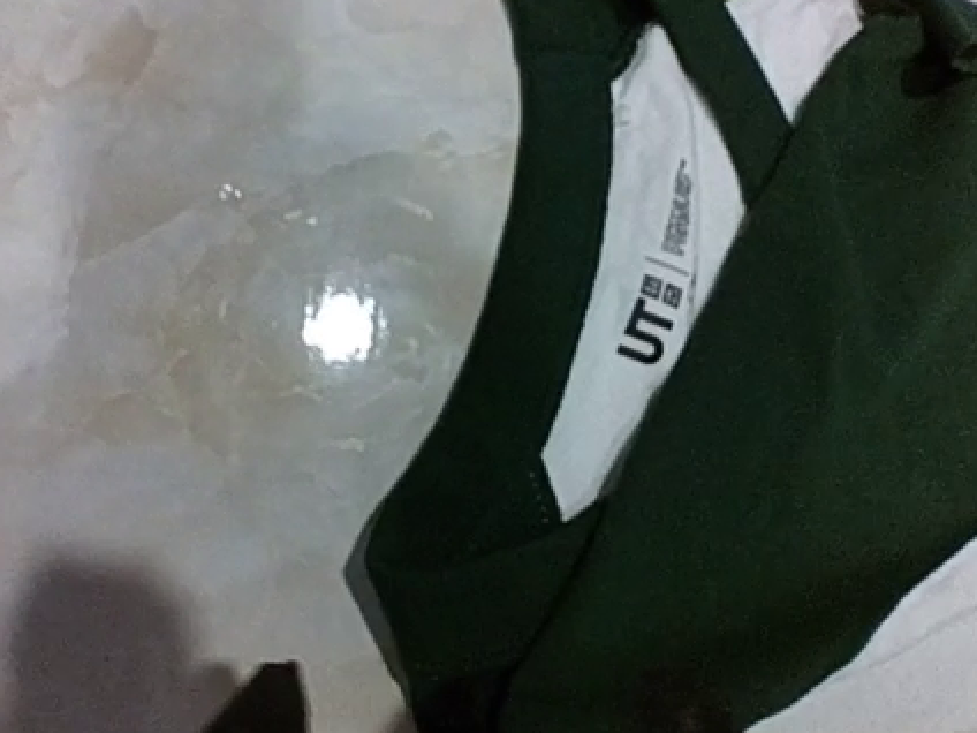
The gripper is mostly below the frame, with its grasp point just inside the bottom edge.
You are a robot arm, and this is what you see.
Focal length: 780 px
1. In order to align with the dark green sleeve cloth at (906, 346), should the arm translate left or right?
right
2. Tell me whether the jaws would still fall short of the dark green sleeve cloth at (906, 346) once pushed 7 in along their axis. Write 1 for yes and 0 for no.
0
